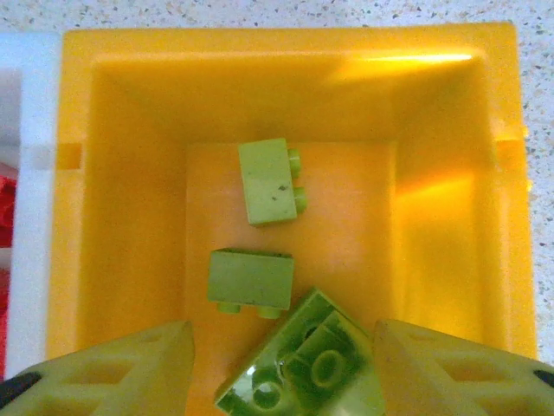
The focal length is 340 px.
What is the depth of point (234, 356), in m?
0.155
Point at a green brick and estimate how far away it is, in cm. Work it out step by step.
Pixel: (270, 166)
Opposite edges: (266, 141), (278, 221)
Apparent span = sqrt((278 - 266)^2 + (221 - 141)^2) = 81 px
Physical span: about 3.1 cm
Distance from the camera = focal length * physical span / apparent span = 340 * 3.1 / 81 = 13.0 cm
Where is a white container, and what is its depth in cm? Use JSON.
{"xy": [29, 55], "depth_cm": 9.0}
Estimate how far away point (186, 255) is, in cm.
15.8
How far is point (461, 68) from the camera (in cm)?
8.9
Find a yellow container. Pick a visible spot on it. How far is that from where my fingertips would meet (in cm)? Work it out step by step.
Where the fingertips would meet: at (283, 337), depth: about 9.3 cm
Yellow container: at (402, 121), depth: about 12.9 cm
Forward = object depth - fingertip depth = 12.9 - 9.3 = 3.6 cm
Right of the fingertips: about 4.6 cm
Down from the fingertips: about -6.9 cm
Total distance = sqrt(forward^2 + right^2 + down^2) = sqrt(3.6^2 + 4.6^2 + (-6.9)^2) = 9.0 cm
